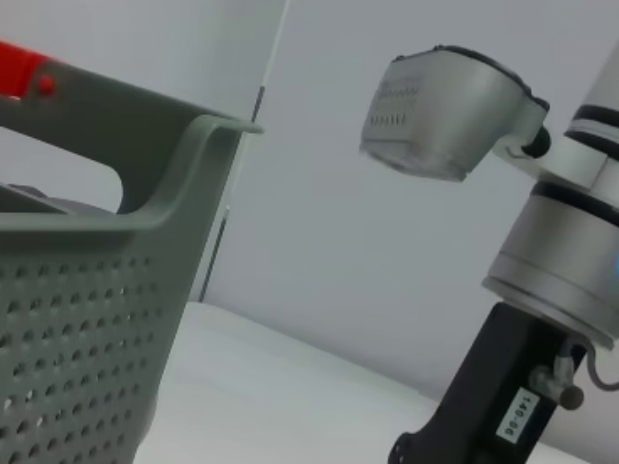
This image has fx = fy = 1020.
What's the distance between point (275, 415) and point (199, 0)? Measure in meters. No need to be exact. ~0.34 meters
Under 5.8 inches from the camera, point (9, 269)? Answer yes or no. No
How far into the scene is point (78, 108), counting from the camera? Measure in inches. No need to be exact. ~18 inches
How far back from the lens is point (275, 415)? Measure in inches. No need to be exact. ~28 inches
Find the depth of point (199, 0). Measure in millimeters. ~824 millimeters
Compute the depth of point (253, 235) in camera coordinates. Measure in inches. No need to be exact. ~38 inches
